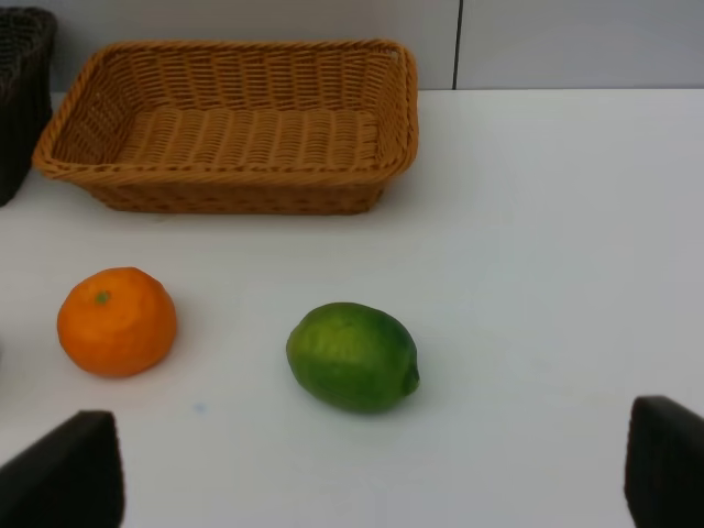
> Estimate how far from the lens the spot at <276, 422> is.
0.421 metres
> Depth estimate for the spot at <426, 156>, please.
0.604 metres
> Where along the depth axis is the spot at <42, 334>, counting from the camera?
0.479 metres
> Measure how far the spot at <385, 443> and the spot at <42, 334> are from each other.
0.259 metres
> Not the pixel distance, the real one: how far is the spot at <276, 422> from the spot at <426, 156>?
0.295 metres
